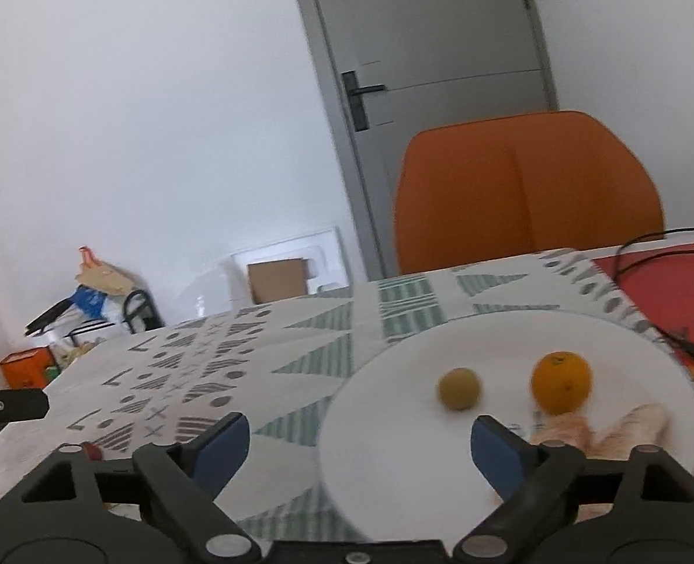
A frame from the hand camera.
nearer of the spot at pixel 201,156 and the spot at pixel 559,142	the spot at pixel 559,142
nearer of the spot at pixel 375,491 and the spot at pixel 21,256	the spot at pixel 375,491
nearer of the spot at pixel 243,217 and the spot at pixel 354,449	the spot at pixel 354,449
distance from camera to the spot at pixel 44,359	1.87 m
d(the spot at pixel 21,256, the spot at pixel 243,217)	1.35 m
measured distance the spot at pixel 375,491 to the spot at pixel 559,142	0.70 m
